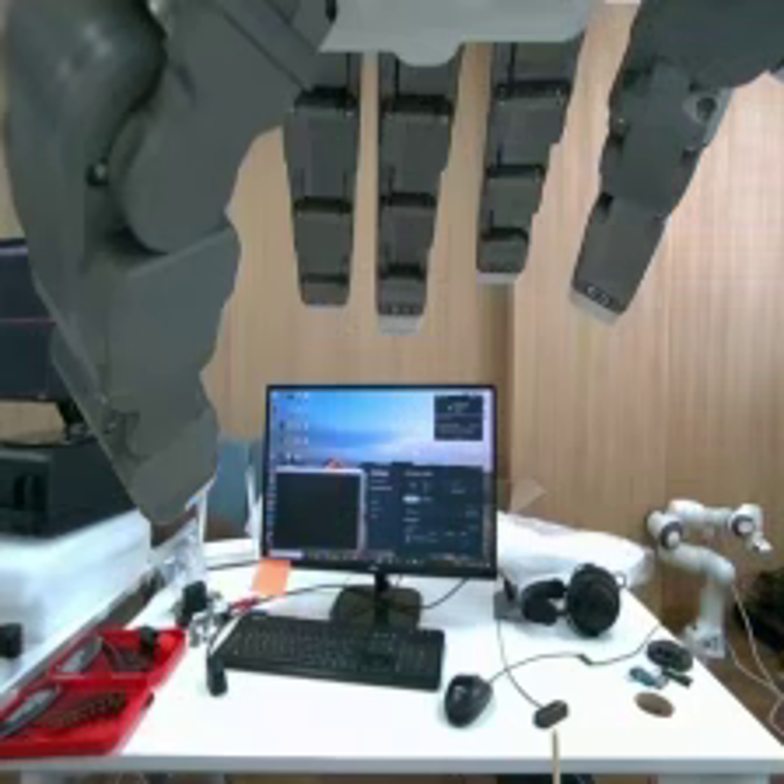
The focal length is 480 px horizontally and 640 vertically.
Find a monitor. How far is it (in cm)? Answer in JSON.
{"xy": [383, 484], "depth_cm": 108.6}
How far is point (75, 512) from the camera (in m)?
1.102
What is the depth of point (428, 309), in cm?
279.6
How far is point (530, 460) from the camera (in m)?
2.524
